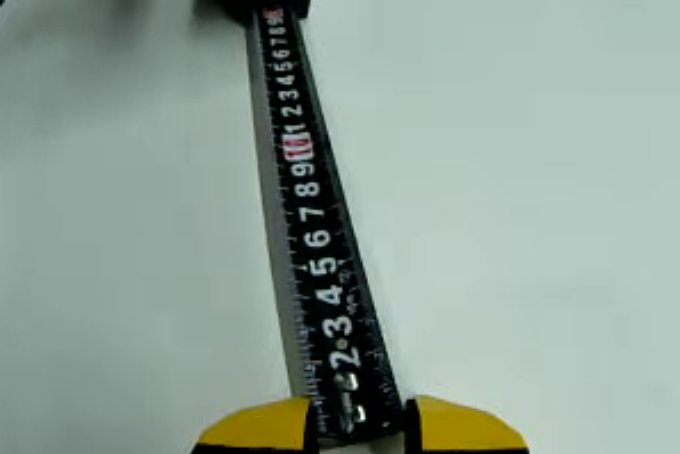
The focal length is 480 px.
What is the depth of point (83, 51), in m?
0.233
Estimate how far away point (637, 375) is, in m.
0.134
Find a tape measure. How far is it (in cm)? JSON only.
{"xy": [329, 320], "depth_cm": 12.9}
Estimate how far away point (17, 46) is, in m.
0.239
